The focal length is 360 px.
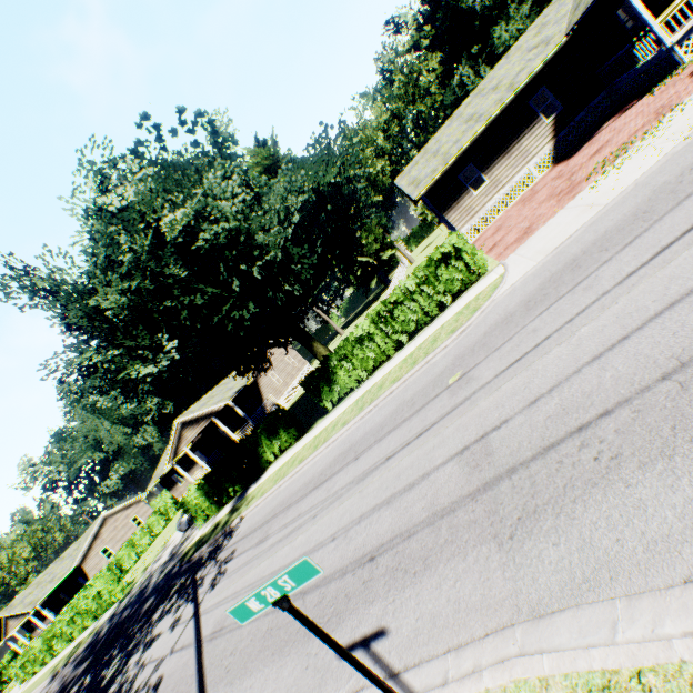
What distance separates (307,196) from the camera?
1347cm

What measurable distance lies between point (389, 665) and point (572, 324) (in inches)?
238

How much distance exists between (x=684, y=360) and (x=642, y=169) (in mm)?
8168

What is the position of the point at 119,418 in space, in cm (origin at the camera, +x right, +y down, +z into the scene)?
(-4401, 1385, 6911)

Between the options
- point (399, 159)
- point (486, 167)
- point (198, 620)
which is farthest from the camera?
point (399, 159)

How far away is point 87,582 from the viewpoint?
43.1m

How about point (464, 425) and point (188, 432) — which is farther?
point (188, 432)

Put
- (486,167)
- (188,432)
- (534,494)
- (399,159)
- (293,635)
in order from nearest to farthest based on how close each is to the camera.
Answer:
(534,494) → (293,635) → (486,167) → (188,432) → (399,159)

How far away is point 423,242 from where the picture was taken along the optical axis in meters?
63.9

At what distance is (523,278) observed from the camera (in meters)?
10.4

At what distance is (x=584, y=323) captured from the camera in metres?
6.30

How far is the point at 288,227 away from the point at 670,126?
12.3 m

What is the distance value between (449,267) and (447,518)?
1081 centimetres

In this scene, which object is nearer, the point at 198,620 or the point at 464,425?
the point at 464,425

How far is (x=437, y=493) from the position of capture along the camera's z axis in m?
6.02

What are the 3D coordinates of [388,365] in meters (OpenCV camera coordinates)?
(1.76, 0.81, 15.02)

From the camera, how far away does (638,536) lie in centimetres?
320

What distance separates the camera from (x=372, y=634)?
190 inches

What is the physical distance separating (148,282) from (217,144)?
18.8ft

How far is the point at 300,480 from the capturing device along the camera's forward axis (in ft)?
42.5

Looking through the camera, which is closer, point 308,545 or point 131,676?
point 308,545

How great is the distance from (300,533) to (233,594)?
106 inches

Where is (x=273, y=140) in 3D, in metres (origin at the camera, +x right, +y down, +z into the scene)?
(-9.26, -26.25, 45.11)
